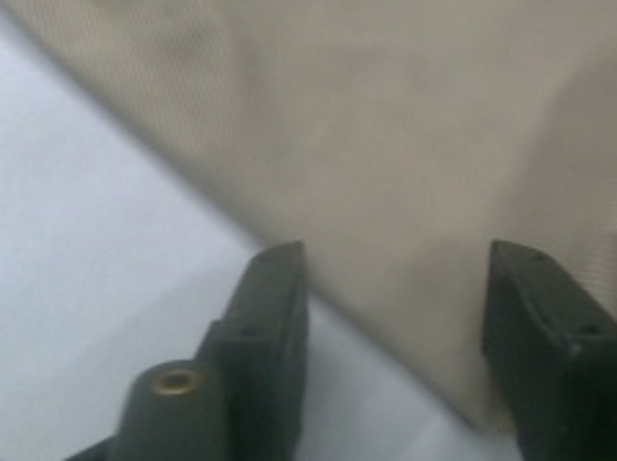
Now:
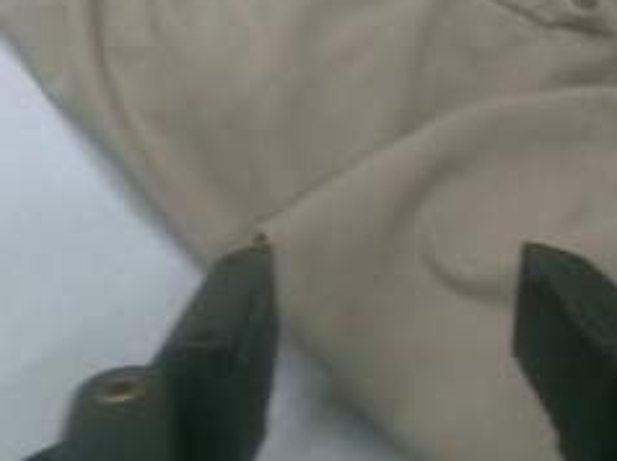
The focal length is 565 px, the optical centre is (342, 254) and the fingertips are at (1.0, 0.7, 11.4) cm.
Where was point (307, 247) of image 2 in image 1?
[182, 37]
